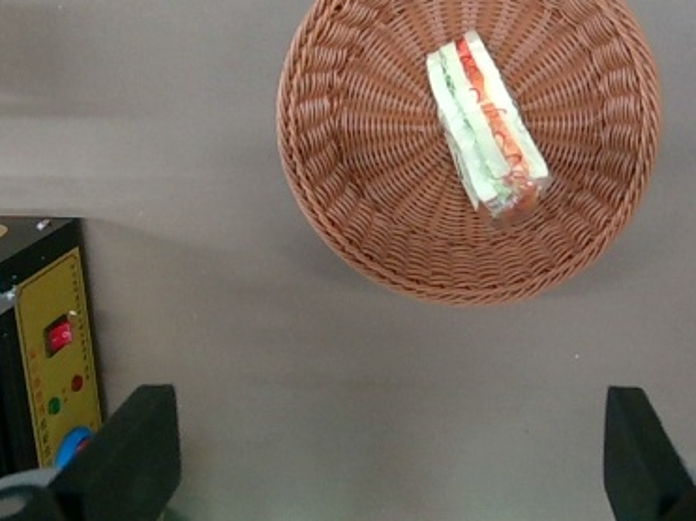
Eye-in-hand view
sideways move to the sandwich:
1.5 in right
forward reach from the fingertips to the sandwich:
14.1 in
